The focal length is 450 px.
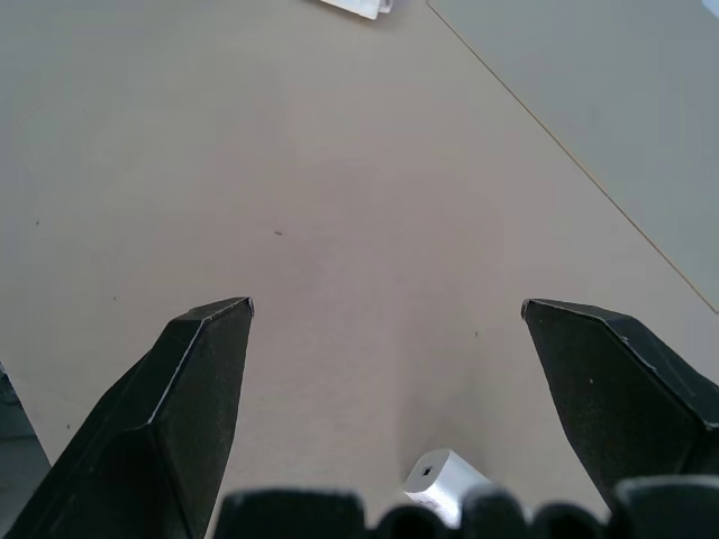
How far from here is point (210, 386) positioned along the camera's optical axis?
0.075 metres

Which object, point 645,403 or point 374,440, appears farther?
point 374,440

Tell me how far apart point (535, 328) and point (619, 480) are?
0.035 meters

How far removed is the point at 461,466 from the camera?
0.202m

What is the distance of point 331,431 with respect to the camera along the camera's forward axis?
224 millimetres

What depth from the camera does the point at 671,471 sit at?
0.061 m

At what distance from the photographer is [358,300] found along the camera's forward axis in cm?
26.4

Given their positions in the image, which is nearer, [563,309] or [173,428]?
[173,428]

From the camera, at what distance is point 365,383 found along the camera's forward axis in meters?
0.239

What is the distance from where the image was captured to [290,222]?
27.6 centimetres

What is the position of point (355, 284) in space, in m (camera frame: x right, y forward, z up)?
(0.001, 0.268, -0.009)

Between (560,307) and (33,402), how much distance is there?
22.3 centimetres

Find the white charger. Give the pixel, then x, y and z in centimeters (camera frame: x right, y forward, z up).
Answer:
(444, 482), at (4.1, 19.9, -9.6)

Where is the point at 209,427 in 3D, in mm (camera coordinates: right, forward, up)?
(-24, 74, -27)

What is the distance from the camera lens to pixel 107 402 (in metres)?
0.061

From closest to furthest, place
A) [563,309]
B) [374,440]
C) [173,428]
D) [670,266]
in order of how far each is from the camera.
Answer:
1. [173,428]
2. [563,309]
3. [374,440]
4. [670,266]

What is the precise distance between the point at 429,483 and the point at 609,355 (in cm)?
15.5

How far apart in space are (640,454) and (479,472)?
0.176 metres
